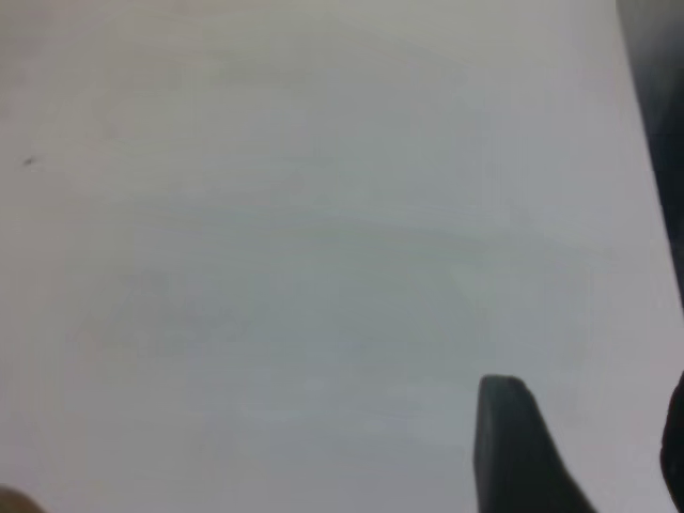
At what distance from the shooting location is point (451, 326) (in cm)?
47.1

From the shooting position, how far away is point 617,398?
0.449 metres

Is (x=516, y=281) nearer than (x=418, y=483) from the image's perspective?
No

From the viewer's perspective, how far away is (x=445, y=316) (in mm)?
474

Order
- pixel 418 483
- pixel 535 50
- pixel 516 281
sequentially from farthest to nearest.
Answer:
pixel 535 50 > pixel 516 281 > pixel 418 483

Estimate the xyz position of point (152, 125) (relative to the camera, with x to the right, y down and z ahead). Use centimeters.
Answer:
(-15.5, -11.5, 55.1)

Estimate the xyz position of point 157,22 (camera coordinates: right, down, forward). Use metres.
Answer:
(-0.166, -0.223, 0.611)

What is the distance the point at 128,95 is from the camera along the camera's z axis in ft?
1.855

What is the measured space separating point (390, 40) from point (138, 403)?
0.399 m

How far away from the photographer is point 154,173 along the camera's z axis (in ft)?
1.727

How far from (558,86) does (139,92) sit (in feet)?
1.228

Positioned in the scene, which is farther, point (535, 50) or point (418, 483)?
point (535, 50)

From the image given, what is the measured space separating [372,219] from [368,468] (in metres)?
0.192

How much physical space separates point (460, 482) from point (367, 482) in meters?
0.059

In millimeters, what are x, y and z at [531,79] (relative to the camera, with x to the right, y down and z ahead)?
(179, -167, 599)

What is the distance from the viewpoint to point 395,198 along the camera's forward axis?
52.6 centimetres

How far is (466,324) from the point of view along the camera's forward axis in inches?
18.59

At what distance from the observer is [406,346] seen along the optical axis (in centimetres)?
46.1

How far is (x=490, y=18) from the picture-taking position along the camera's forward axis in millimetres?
637

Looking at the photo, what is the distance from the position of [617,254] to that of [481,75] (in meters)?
0.207

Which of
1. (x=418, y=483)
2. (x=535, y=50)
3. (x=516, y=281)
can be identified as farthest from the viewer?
(x=535, y=50)

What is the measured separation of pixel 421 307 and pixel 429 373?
51 mm

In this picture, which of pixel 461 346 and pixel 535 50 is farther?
pixel 535 50
